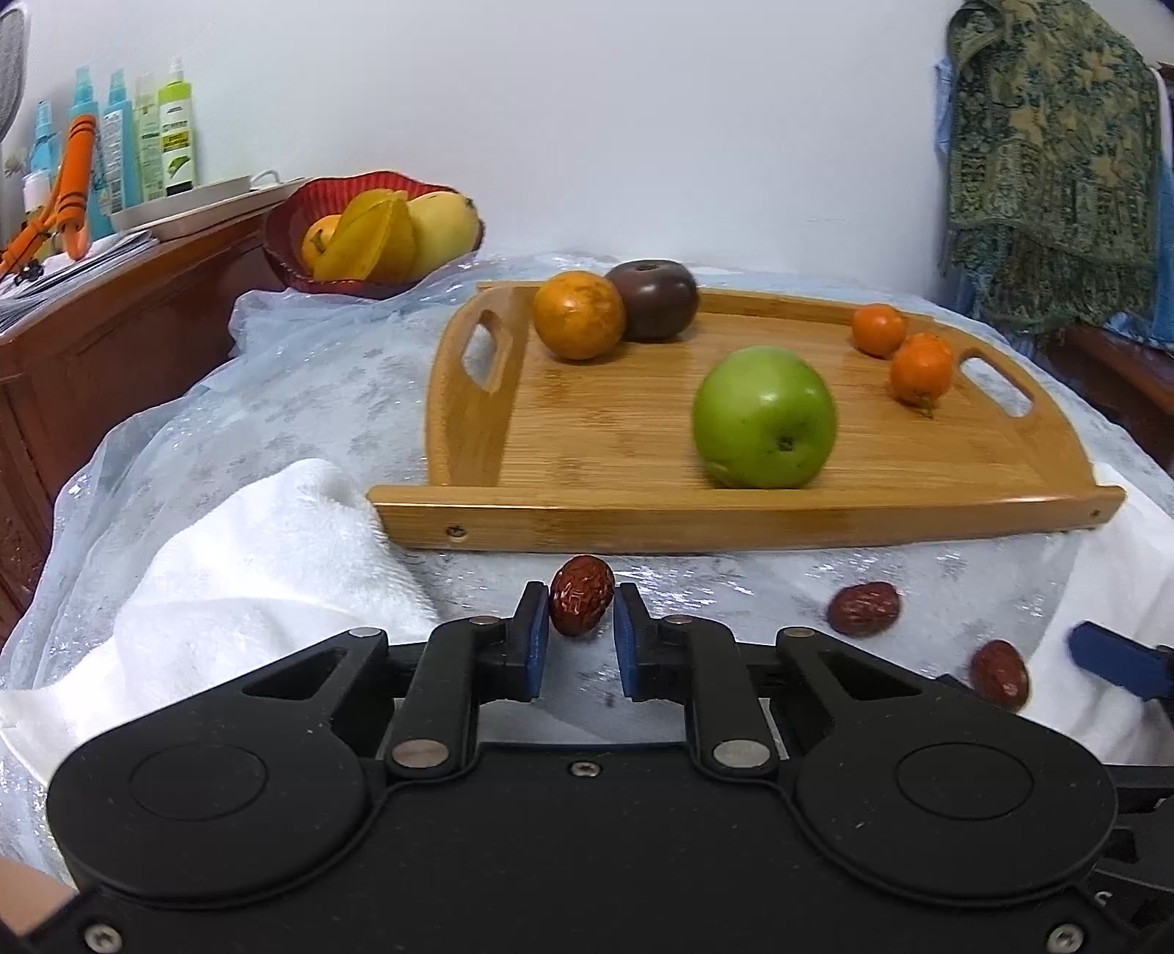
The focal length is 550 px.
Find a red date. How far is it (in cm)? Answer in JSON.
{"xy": [582, 604], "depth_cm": 15.4}
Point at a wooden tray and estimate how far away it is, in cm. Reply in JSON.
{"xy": [742, 518], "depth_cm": 18.9}
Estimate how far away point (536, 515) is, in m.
0.186
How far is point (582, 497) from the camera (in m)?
0.187
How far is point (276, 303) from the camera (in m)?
0.388
